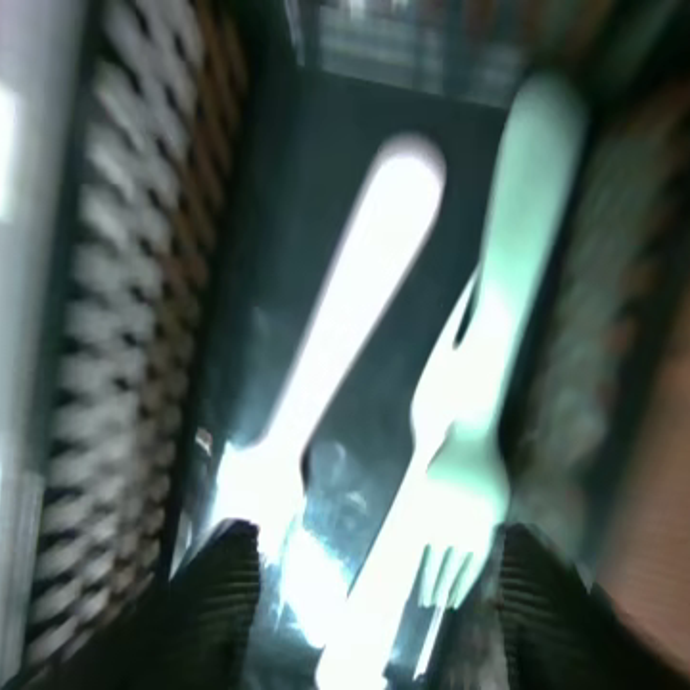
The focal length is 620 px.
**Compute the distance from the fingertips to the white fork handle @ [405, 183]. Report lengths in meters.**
0.123 m, roughly.

